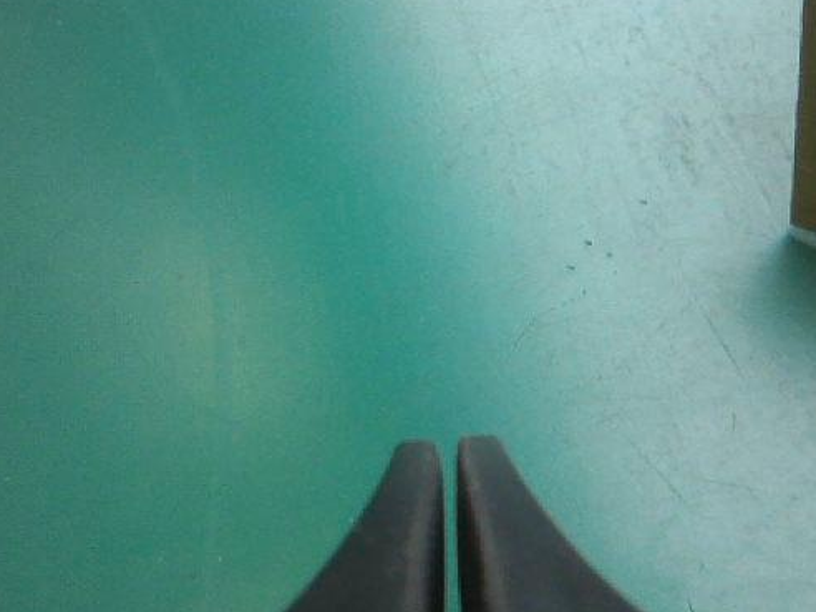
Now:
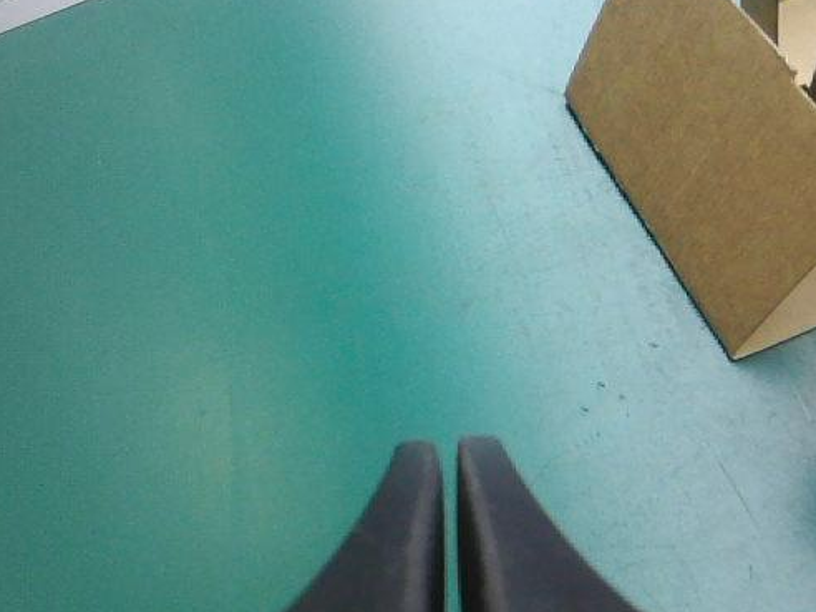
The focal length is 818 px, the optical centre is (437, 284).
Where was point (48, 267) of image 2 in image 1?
[11, 135]
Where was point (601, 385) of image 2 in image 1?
[588, 243]
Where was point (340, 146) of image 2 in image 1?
[314, 0]
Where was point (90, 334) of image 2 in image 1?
[60, 202]
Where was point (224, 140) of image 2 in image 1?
out of view
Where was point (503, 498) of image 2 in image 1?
on the gripper
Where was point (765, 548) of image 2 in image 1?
[749, 397]
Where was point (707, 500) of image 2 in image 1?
[693, 353]
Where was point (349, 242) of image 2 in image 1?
[326, 103]
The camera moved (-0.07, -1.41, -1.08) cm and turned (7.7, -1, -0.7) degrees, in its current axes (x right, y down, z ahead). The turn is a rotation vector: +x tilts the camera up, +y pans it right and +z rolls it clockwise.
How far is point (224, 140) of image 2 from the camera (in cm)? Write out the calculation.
Same point in image 1: out of view, so can't triangulate
Depth ≈ 51.6 cm
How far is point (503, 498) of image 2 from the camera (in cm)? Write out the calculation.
Same point in image 1: it moves with the camera, so can't triangulate
Depth ≈ 9.6 cm
